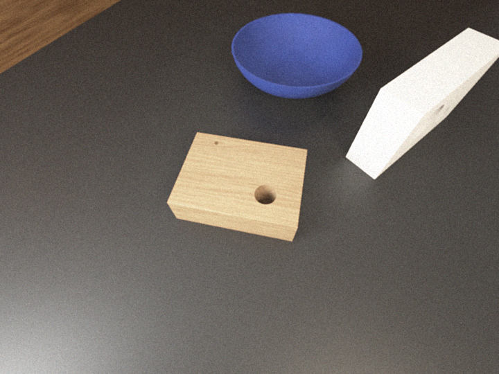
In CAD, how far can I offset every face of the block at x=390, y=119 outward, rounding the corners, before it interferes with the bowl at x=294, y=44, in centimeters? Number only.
7.1
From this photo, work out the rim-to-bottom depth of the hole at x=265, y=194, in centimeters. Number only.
3.2
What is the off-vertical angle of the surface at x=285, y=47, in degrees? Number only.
56
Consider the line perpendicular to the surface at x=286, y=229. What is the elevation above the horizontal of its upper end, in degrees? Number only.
0
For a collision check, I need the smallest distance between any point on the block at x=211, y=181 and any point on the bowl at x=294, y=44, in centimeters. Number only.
8.9
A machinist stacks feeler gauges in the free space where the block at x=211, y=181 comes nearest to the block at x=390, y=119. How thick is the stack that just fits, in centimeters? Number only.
6.5
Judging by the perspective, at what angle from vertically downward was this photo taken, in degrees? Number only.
31
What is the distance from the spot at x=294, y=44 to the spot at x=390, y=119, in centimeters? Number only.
27.3
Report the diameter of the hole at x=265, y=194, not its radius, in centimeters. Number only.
2.4
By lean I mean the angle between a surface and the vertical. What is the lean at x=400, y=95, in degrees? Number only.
89
